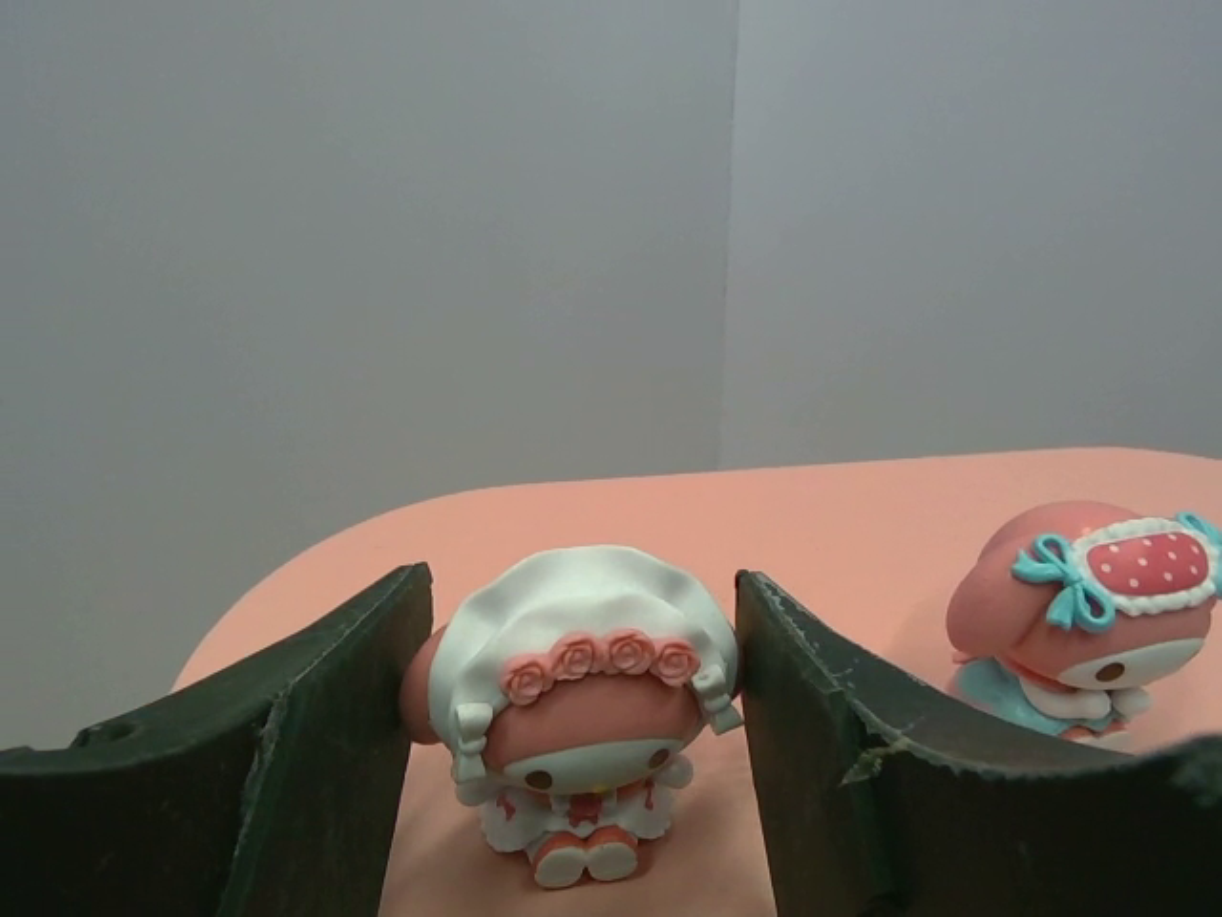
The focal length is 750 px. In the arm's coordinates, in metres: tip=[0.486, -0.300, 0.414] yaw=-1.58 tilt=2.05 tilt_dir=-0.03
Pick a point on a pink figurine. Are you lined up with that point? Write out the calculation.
Pink figurine: at (566, 688)
Spot straight below the gripper: (589, 751)
Offset right in the image ≈ -0.002 m
Offset up in the image ≈ -0.036 m (measured parallel to the ground, though from here the point appears above the landing spot)
Image right, in the arm's axes = (cos(yaw), sin(yaw)) = (cos(-1.58), sin(-1.58)) = (-0.009, -1.000)
Image up, in the arm's axes = (-sin(yaw), cos(yaw)) = (1.000, -0.009)
Move = offset right · image right + offset up · image up = -0.002 · (-0.009, -1.000) + (-0.036) · (1.000, -0.009) = (-0.036, 0.002) m
Target = tip + move = (0.486, -0.300) + (-0.036, 0.002) = (0.450, -0.298) m
Distance to move = √((-0.036)² + 0.002²) = 0.036 m
Lined up (within 0.02 m)? 0.036 ≥ 0.02, so no
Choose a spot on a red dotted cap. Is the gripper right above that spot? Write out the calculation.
Red dotted cap: at (995, 606)
Spot straight below the gripper: (589, 751)
Offset right in the image ≈ 0.081 m
Offset up in the image ≈ -0.005 m (measured parallel to the ground, though from here the point appears above the landing spot)
Image right, in the arm's axes = (cos(yaw), sin(yaw)) = (cos(-1.58), sin(-1.58)) = (-0.009, -1.000)
Image up, in the arm's axes = (-sin(yaw), cos(yaw)) = (1.000, -0.009)
Move = offset right · image right + offset up · image up = 0.081 · (-0.009, -1.000) + (-0.005) · (1.000, -0.009) = (-0.006, -0.081) m
Target = tip + move = (0.486, -0.300) + (-0.006, -0.081) = (0.480, -0.381) m
Distance to move = √((-0.006)² + (-0.081)²) = 0.081 m
Lined up (within 0.02 m)? 0.081 ≥ 0.02, so no
